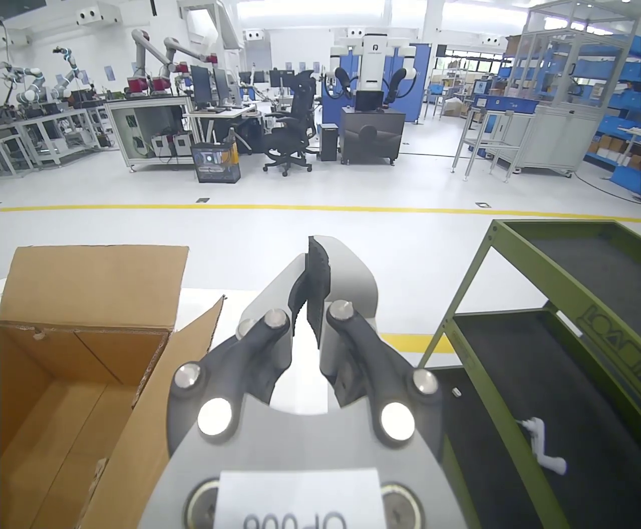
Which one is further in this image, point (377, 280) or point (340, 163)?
point (340, 163)

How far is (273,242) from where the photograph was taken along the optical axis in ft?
6.169

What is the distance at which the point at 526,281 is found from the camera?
1519mm

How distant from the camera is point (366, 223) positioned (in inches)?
84.44

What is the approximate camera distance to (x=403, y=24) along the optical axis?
474.6cm

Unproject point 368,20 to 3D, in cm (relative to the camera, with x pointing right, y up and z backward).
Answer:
(117.7, 501.5, -476.3)

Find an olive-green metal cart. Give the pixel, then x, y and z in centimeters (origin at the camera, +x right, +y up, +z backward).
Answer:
[526, 350], at (60.4, -26.8, -63.9)

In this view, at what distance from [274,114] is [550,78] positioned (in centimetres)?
383.2

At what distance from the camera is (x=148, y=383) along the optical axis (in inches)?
9.94

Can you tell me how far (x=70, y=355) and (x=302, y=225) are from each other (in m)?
1.834

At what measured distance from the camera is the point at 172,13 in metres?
4.511

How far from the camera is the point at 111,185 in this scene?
2823 mm

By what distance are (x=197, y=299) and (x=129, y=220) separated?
85.17 inches

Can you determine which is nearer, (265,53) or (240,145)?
(240,145)

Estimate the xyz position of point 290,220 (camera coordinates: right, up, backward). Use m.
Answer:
(-0.207, 0.321, -2.162)

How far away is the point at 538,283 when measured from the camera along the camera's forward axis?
41.8 centimetres

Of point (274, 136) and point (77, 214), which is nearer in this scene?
point (77, 214)

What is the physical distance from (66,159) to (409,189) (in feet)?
17.845
